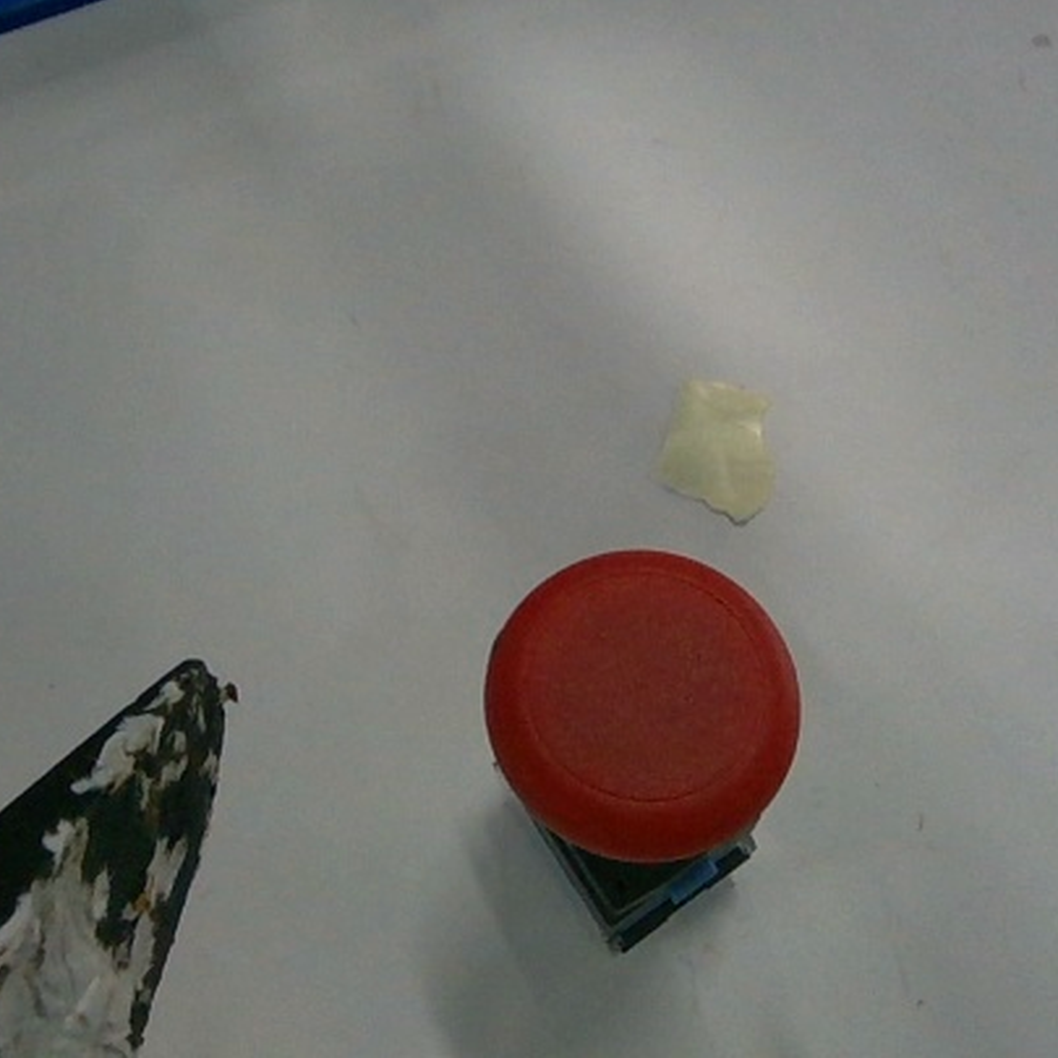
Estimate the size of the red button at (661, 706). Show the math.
Real size ≈ 3.7 cm
Endpoints: (487, 706), (798, 706)
Size in the image = 798 - 487 = 311 px
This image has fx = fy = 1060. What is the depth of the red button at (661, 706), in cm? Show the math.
Depth = focal length × real size / size in the image = 1060 × 3.7 / 311 = 12.6 cm
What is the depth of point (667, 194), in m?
0.274
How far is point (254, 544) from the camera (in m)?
0.221
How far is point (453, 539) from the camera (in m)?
0.220
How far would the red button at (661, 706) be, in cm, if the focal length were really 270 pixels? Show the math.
Depth = focal length × real size / size in the image = 270 × 3.7 / 311 = 3.2 cm
